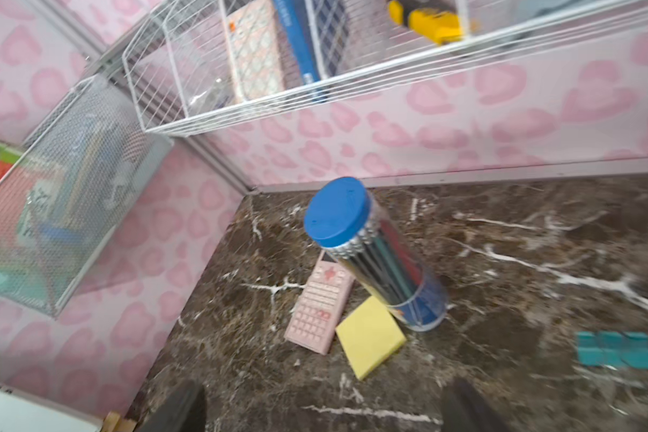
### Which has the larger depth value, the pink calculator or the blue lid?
The pink calculator

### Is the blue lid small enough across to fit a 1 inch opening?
No

